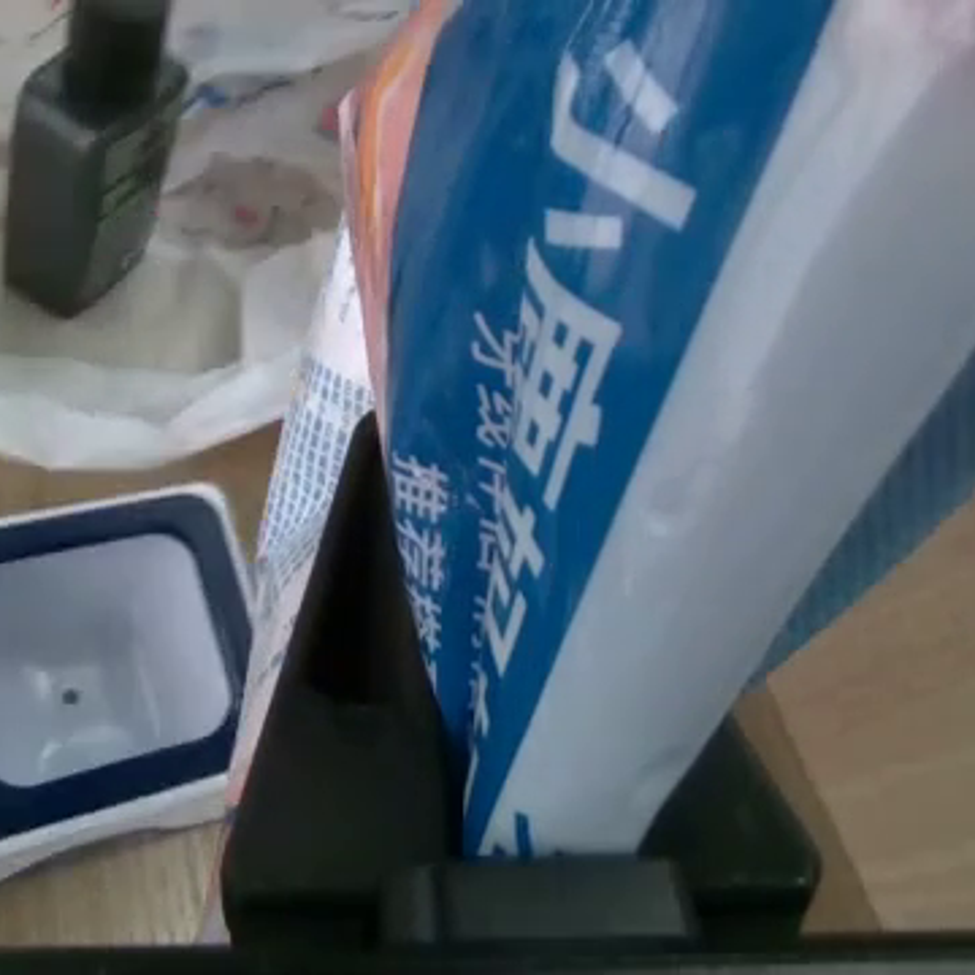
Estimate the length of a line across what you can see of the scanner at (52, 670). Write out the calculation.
Real size ≈ 9.4 cm
Opposite edges: (25, 516), (84, 844)
Size in the image = √((84 − 25)² + (844 − 516)²) = 333 px
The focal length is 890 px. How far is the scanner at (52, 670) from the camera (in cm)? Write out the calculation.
Depth = focal length × real size ÷ size in the image = 890 × 9.4 ÷ 333 = 25.1 cm
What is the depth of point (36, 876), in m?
0.274
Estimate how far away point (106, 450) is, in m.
0.284
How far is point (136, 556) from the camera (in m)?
0.267
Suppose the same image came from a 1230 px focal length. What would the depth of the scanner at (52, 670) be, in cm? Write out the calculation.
Depth = focal length × real size ÷ size in the image = 1230 × 9.4 ÷ 333 = 34.7 cm
